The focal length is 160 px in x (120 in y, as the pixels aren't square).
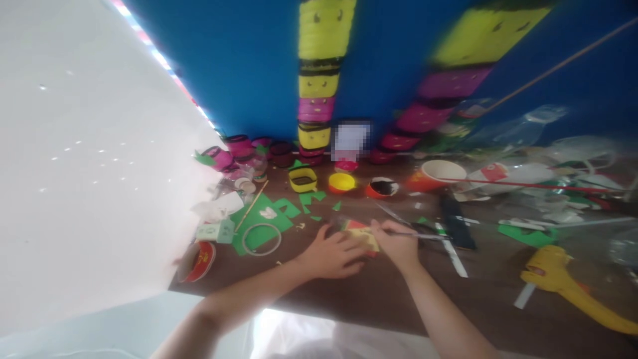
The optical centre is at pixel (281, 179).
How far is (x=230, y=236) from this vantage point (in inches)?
14.57

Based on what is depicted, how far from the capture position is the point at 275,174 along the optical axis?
1.586 ft

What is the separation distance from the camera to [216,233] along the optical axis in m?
0.336

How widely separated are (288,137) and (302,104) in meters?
0.143

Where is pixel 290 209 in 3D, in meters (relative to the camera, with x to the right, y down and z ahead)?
(0.023, 0.101, 0.403)

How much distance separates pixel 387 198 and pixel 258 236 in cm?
33.5

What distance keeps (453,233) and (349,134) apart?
353 millimetres

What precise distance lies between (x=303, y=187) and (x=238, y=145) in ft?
0.710

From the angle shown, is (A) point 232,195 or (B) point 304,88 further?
(A) point 232,195

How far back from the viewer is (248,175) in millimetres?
388

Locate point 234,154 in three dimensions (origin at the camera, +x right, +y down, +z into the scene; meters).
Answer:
(-0.117, -0.082, 0.399)

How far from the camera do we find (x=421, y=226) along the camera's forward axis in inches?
13.48

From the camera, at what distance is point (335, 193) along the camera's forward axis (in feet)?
1.359

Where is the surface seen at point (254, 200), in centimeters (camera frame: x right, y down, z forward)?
(-7.2, 7.7, 43.1)

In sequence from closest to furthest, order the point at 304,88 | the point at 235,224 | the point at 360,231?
the point at 304,88
the point at 360,231
the point at 235,224

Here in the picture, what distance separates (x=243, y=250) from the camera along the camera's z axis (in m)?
0.356

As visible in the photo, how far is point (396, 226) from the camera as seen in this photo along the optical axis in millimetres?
297

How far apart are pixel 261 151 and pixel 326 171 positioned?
0.641 feet

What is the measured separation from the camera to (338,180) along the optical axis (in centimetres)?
40.7

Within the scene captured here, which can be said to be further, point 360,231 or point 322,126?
point 360,231

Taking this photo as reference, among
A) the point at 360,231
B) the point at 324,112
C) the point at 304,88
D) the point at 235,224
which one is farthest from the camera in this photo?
the point at 235,224

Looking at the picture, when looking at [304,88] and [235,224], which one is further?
[235,224]

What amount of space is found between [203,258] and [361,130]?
1.734 ft
